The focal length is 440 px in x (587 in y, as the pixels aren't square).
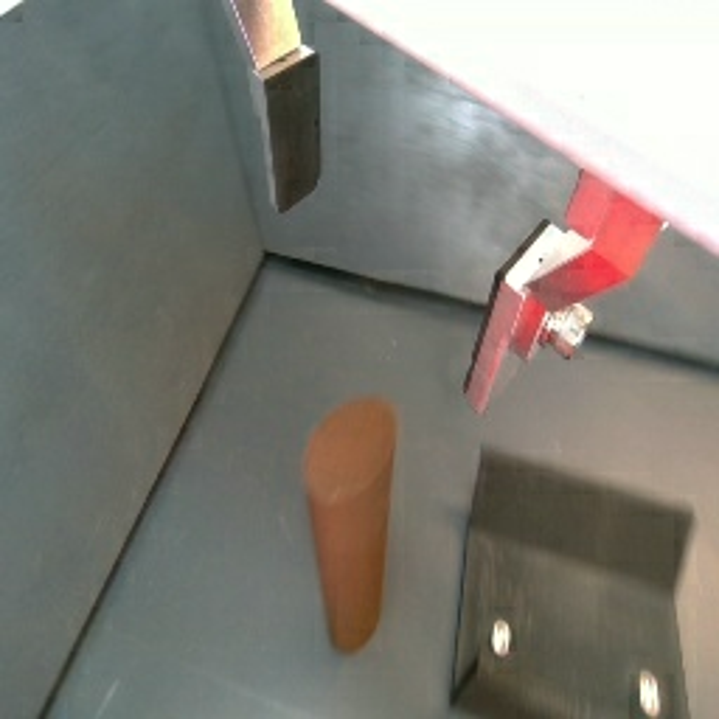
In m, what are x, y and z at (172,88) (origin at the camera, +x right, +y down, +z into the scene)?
(-0.146, -0.169, 0.358)

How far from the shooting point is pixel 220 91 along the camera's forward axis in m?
0.395

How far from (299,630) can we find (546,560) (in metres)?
0.150

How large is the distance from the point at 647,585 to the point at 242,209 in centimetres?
36.3

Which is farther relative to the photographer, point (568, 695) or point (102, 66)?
point (102, 66)

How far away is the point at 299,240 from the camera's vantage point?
394 mm

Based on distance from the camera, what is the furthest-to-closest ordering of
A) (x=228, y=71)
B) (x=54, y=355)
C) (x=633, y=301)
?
(x=228, y=71), (x=633, y=301), (x=54, y=355)

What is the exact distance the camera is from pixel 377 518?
15.7 cm

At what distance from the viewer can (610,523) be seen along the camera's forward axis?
0.253m

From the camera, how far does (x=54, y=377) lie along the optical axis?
262 mm

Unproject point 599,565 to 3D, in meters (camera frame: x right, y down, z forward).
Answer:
(0.147, 0.090, 0.258)

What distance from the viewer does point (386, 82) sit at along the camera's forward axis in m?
0.367

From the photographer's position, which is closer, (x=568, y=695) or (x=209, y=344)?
(x=568, y=695)

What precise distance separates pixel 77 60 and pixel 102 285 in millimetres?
124

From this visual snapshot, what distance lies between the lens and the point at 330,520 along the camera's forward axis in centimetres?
13.9

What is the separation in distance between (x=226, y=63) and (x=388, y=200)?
17.8cm

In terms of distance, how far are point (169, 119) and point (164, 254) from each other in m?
0.089

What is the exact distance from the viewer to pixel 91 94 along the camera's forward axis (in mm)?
308

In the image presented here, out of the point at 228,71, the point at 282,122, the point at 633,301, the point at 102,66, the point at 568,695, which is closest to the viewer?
the point at 282,122

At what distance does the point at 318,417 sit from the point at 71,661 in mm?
184

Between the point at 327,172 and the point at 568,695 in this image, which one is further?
the point at 327,172

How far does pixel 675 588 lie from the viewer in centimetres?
25.0

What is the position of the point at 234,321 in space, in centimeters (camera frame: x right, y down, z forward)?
(-9.8, -2.6, 37.1)
